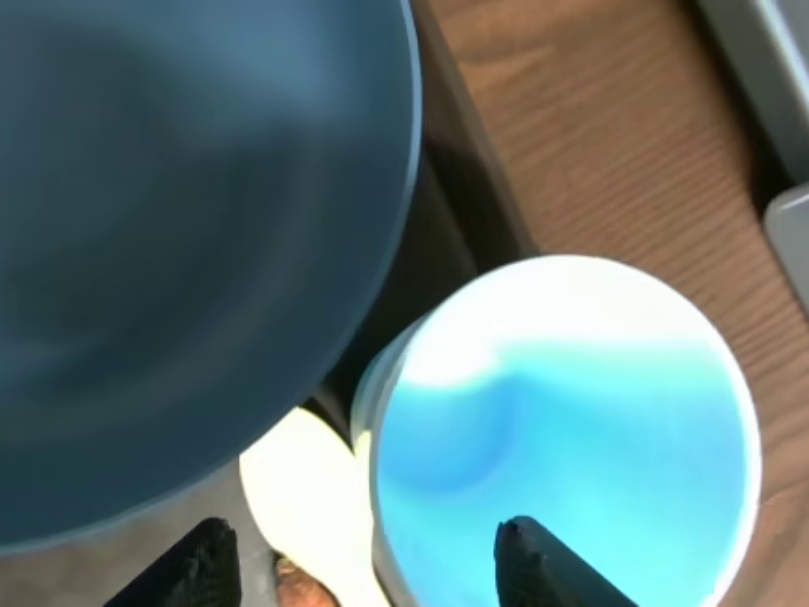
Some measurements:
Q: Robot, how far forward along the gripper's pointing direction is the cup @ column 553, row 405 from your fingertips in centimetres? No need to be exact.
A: 7 cm
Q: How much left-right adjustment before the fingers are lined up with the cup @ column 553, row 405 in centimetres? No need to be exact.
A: 5 cm to the right
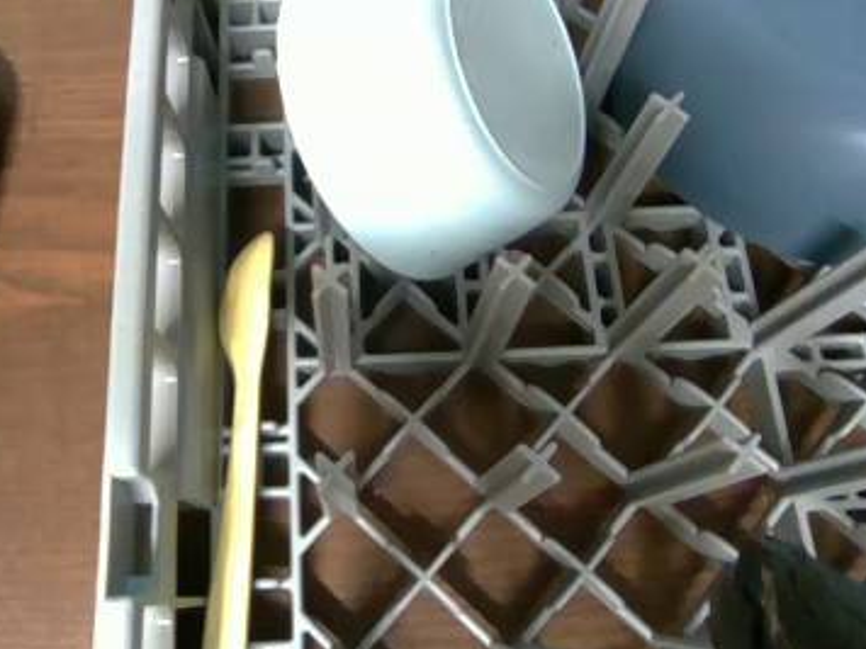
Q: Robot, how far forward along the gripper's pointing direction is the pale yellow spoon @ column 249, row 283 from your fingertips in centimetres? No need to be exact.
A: 19 cm
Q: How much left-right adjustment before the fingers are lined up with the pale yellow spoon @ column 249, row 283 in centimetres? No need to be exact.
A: 3 cm to the left
